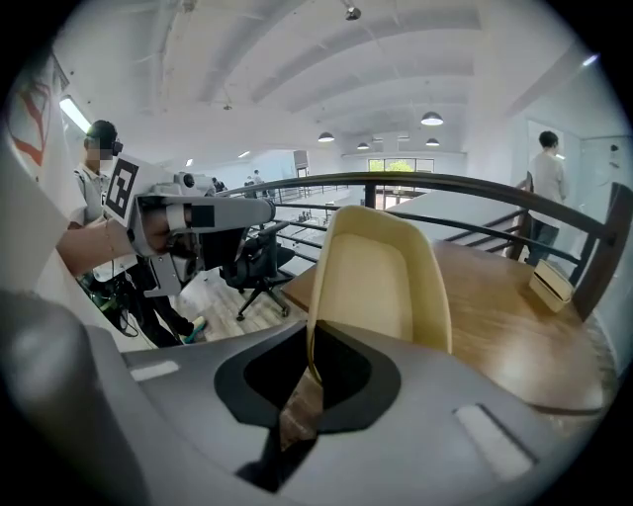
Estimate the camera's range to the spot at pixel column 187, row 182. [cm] About 14.5 cm
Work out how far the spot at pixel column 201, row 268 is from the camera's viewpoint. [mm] About 168 mm
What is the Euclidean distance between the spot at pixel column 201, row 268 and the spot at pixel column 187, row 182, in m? About 0.114 m
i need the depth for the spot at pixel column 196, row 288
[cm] About 154.0 cm
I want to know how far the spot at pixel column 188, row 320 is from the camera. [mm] About 1093 mm
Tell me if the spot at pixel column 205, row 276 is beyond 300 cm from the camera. No
